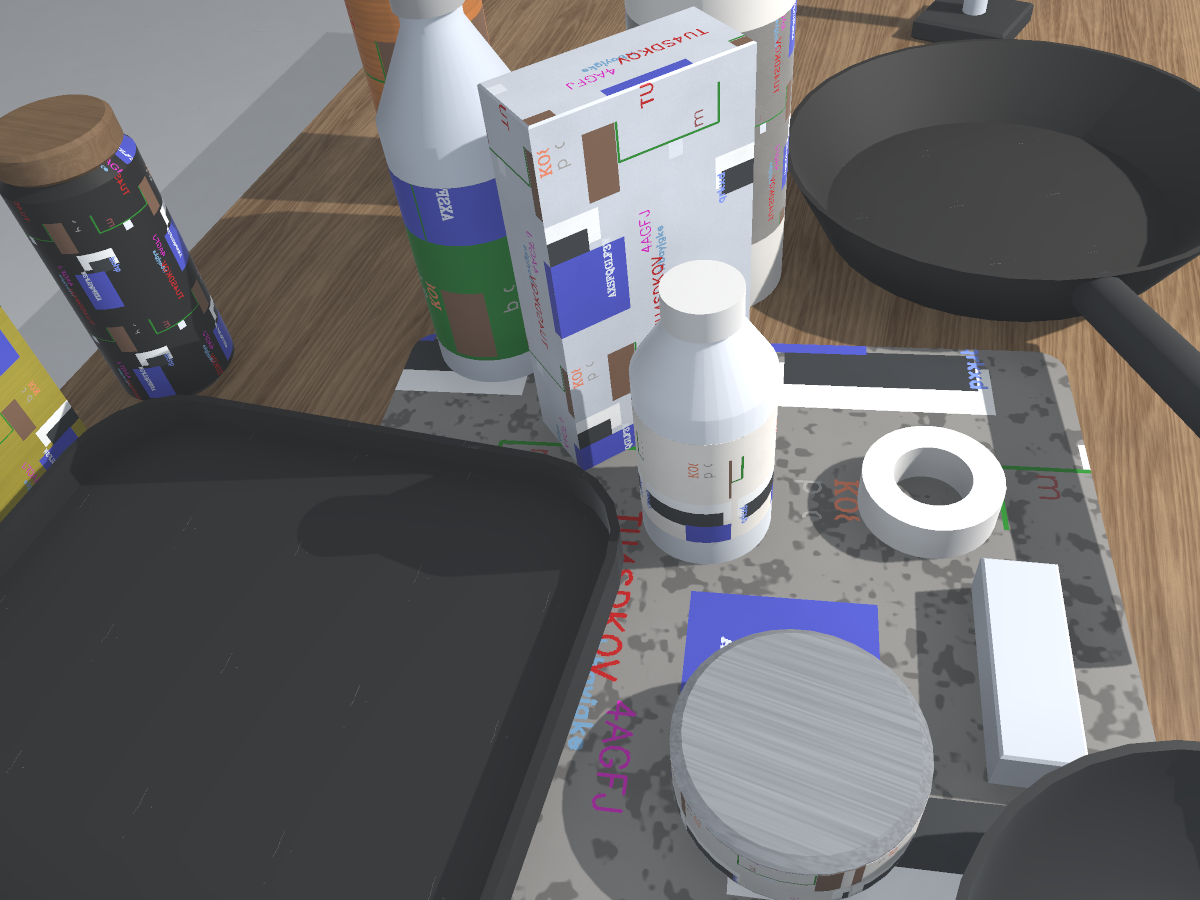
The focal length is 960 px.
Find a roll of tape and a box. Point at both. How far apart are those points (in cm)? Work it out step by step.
Roll of tape: at (925, 521), depth ~ 38.6 cm
Box: at (619, 201), depth ~ 35.7 cm
Offset across the image ~ 17.2 cm
Depth offset = 38.6 - 35.7 = 2.9 cm
Straight-line distance = sqrt(offset across the image**2 + depth offset**2) = sqrt(17.2**2 + 2.9**2) = 17.4 cm
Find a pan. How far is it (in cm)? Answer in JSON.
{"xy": [1014, 188], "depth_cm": 55.8}
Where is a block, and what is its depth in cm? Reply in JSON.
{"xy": [1025, 672], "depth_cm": 33.6}
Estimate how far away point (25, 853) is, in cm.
34.4
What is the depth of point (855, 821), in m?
0.294
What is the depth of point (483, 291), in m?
0.450
